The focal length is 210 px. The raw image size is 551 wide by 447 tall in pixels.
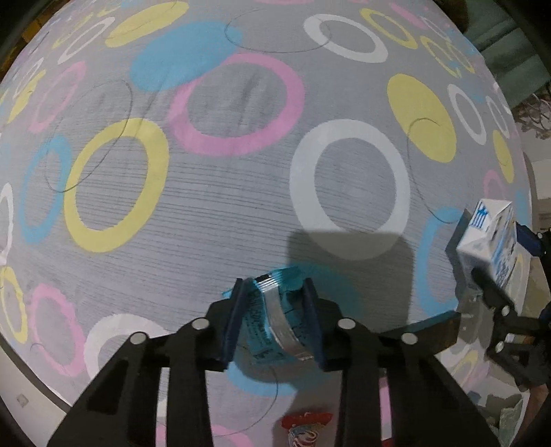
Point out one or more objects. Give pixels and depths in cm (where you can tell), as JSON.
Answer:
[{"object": "blue wrapper", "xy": [272, 323], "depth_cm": 10.5}, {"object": "carton", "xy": [488, 241]}]

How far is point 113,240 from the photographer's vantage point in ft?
0.38

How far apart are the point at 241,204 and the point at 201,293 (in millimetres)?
62

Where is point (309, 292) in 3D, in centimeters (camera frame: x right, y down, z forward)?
(1.8, 3.1, 10.2)

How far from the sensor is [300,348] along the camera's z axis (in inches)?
3.92

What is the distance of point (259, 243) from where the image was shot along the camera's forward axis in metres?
0.13

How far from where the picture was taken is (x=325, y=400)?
0.13m

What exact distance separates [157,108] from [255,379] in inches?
8.38

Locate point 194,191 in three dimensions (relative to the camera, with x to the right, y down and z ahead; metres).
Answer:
(-0.050, -0.025, 0.126)

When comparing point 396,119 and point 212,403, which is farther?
point 396,119

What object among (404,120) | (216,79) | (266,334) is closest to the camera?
(266,334)

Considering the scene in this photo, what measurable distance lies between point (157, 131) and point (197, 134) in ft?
0.10

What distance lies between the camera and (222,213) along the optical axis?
128 mm

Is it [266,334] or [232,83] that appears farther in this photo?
[232,83]

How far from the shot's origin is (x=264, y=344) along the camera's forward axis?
4.15 inches

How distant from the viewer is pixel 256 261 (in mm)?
129

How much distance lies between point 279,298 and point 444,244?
16.5 cm

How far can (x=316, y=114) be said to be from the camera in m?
0.14
